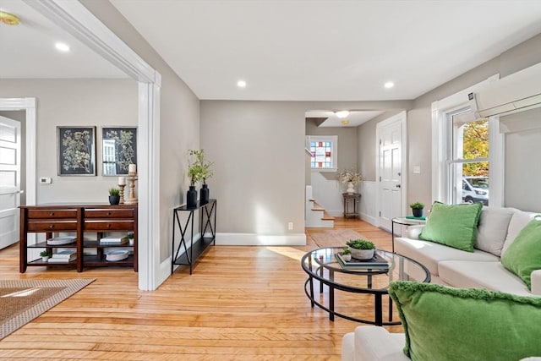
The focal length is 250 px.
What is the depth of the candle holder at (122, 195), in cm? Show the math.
Endpoints: (122, 184), (122, 204)
Physical span ≈ 24.6 cm
Span in the image = 204 - 184 = 20 px
Distance = focal length × physical span / span in the image = 250 × 24.6 / 20 = 307.5 cm
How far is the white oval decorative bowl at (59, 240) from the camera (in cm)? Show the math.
Endpoints: (46, 242), (76, 239)
Physical span ≈ 35.7 cm
Span in the image = √((76 - 46)² + (242 - 239)²) = 30 px
Distance = focal length × physical span / span in the image = 250 × 35.7 / 30 = 297.5 cm
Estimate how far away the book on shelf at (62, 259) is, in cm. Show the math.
Endpoints: (47, 260), (76, 258)
Physical span ≈ 34.3 cm
Span in the image = √((76 - 47)² + (260 - 258)²) = 29 px
Distance = focal length × physical span / span in the image = 250 × 34.3 / 29 = 295.7 cm
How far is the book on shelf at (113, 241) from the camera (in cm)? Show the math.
Endpoints: (99, 241), (127, 240)
Physical span ≈ 33.8 cm
Span in the image = √((127 - 99)² + (241 - 240)²) = 28 px
Distance = focal length × physical span / span in the image = 250 × 33.8 / 28 = 301.8 cm
